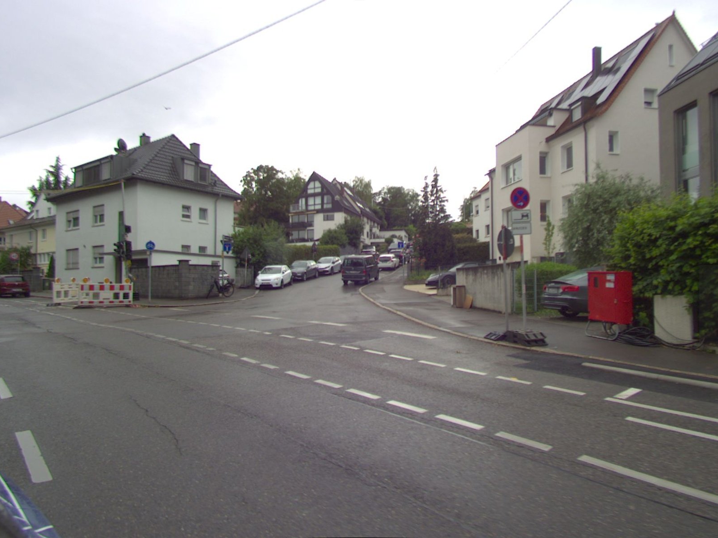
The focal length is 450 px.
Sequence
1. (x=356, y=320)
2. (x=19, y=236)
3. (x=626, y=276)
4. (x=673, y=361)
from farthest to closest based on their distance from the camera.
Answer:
1. (x=19, y=236)
2. (x=356, y=320)
3. (x=626, y=276)
4. (x=673, y=361)

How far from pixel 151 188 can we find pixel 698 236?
31.2 m

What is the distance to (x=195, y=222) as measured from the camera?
111ft

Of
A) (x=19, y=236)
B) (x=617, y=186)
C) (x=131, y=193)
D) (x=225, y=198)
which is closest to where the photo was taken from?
(x=617, y=186)

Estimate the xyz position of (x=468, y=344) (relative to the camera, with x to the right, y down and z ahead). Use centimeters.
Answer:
(217, 145, 886)

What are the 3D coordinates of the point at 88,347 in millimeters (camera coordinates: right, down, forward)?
(-5483, 1554, 9113)

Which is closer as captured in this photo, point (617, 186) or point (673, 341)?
point (673, 341)

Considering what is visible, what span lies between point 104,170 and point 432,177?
81.2ft

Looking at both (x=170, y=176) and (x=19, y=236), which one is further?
(x=19, y=236)

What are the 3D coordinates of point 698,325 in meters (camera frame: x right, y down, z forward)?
(5.82, 0.94, 7.62)

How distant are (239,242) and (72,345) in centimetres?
2274

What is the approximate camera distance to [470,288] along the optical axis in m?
16.4

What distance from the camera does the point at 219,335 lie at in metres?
10.9

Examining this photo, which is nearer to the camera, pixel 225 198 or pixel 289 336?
pixel 289 336

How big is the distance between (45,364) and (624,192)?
15.7 meters

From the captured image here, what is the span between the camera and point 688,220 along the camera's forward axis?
7.56 meters

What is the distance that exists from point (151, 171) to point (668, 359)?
3194 cm

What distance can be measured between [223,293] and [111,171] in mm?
15956

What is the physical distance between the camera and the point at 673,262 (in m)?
7.96

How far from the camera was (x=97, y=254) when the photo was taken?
33253mm

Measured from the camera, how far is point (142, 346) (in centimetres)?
925

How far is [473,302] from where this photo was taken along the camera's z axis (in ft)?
53.1

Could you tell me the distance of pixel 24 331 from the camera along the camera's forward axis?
12.5m
